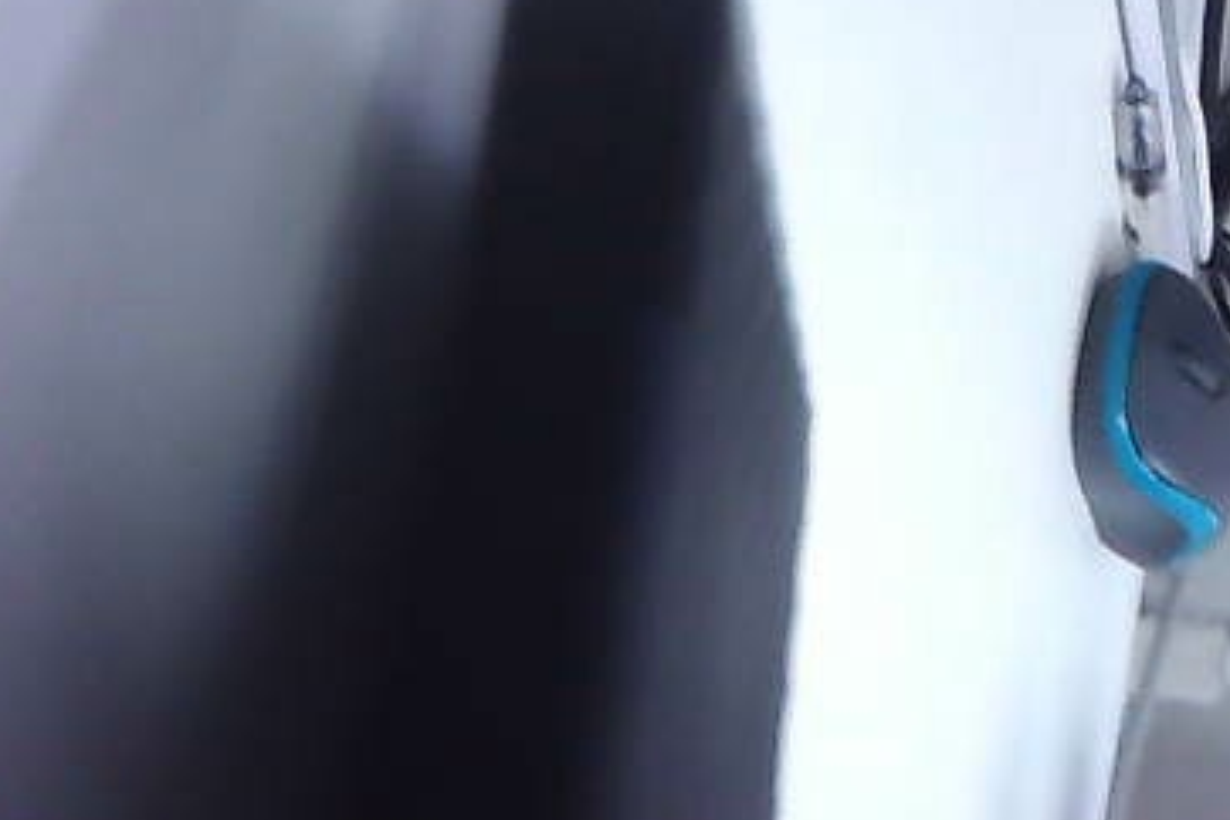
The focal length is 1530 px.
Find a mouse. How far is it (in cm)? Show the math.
Position in the image: (1163, 418)
Edge pixels: (1136, 266), (1184, 557)
Span in the image = sqrt((1184 - 1136)^2 + (557 - 266)^2) = 295 px
Physical span: about 8.0 cm
Depth = focal length * physical span / span in the image = 1530 * 8.0 / 295 = 41.5 cm
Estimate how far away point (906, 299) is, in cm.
24.6
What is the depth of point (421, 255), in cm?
12.2
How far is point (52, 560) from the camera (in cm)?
8.9
